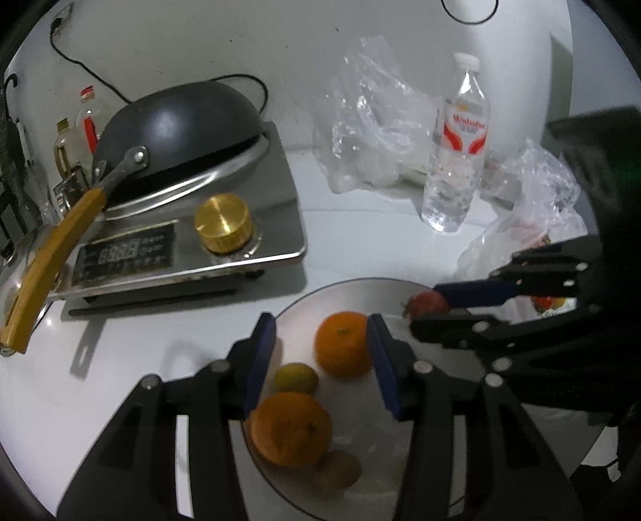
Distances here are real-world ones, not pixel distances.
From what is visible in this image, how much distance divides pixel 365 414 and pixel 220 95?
0.394 metres

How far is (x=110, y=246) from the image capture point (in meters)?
0.163

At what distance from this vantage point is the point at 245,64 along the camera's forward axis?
384 mm

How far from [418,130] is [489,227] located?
149mm

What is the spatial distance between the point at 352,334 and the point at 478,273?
6.51 inches

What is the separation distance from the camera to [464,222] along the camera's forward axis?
312mm

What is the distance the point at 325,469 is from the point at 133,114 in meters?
0.394

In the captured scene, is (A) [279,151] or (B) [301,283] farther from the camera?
(A) [279,151]

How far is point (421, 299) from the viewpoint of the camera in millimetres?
145

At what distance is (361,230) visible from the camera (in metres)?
0.295

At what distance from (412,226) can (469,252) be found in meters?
0.086

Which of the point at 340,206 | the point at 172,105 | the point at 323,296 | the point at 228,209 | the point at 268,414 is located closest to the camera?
the point at 268,414

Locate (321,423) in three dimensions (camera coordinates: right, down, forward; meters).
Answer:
(0.001, 0.084, 0.105)

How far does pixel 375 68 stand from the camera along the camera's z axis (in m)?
0.237

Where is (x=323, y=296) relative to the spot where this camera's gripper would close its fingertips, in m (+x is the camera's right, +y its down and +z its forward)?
(0.003, -0.007, 0.052)

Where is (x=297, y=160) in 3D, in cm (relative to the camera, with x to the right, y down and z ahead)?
(-4.3, -20.3, 48.0)

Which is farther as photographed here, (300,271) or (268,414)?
(300,271)

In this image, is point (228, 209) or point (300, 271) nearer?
point (228, 209)

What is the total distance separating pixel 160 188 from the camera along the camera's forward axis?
20.1cm

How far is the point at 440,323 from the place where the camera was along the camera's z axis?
0.394ft

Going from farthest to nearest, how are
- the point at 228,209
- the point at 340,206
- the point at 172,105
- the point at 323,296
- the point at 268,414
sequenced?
1. the point at 340,206
2. the point at 172,105
3. the point at 323,296
4. the point at 228,209
5. the point at 268,414

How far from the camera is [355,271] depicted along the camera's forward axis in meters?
0.243

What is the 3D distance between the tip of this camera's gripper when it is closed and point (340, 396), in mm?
61

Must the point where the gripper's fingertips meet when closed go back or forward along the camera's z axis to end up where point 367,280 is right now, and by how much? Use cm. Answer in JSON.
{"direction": "forward", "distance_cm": 5.9}

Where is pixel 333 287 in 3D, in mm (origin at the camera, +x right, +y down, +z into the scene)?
(11, 22, 186)

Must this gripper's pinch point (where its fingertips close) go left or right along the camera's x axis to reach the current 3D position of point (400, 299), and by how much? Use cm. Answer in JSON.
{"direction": "right", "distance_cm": 6.4}

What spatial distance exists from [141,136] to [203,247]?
0.184 metres
